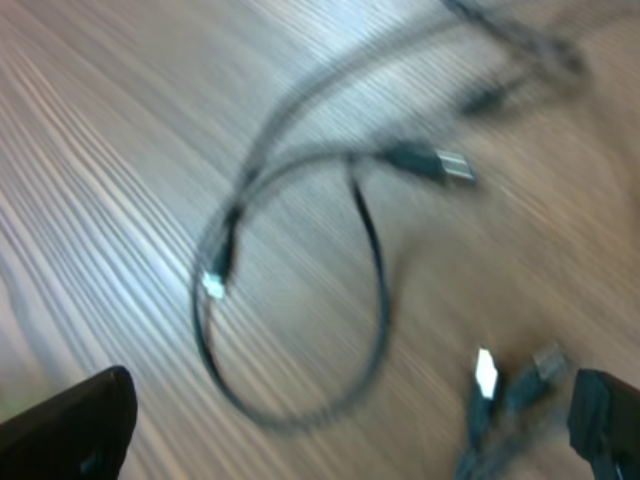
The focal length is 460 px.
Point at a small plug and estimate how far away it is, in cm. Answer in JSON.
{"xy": [442, 166], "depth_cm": 21.0}
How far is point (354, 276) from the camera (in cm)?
22.2
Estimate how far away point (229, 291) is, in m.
0.246
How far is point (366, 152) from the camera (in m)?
0.223
